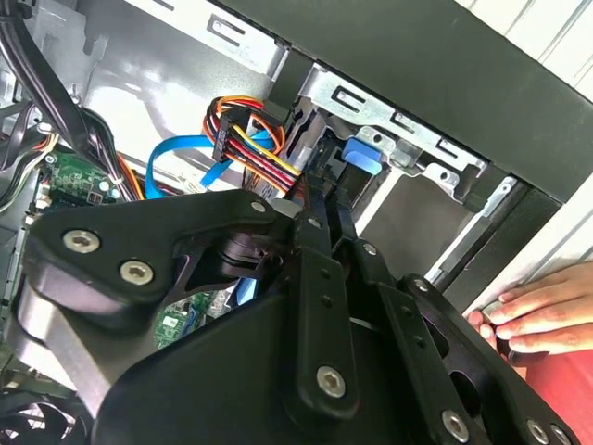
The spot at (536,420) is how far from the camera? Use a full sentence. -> The camera sees the spot at (536,420) at a depth of 3 in.
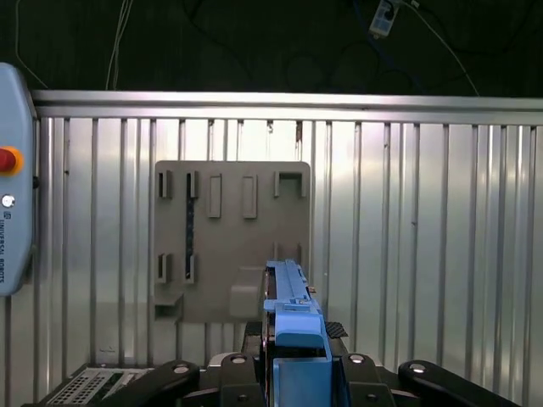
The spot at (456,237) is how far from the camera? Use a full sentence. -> The camera sees the spot at (456,237) at a depth of 18 in.
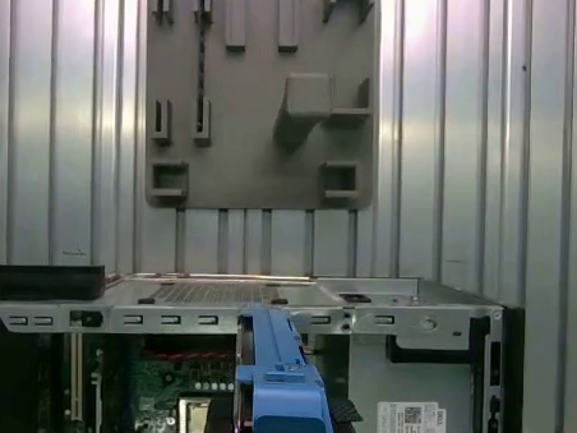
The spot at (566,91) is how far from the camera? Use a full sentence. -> The camera sees the spot at (566,91) at a depth of 20 in.
